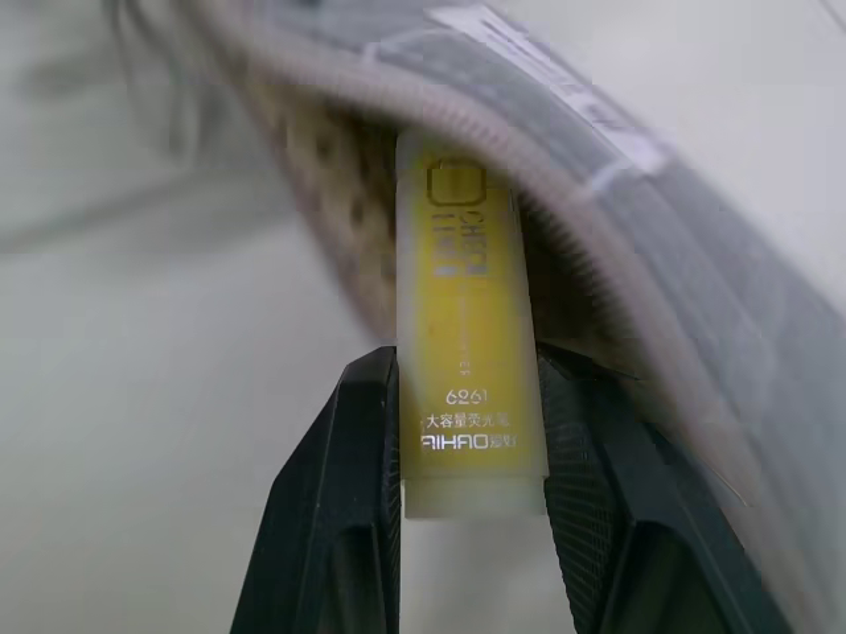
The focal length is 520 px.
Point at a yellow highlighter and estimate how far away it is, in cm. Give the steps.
Location: (465, 330)
Edges: (396, 326), (531, 319)
Apparent size = √((531 - 396)² + (326 - 319)²) = 135 px
True size ≈ 2.3 cm
Depth = focal length × true size / apparent size = 520 × 2.3 / 135 = 8.9 cm
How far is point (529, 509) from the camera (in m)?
0.08
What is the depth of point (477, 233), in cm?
9.2
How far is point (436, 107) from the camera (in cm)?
8.6
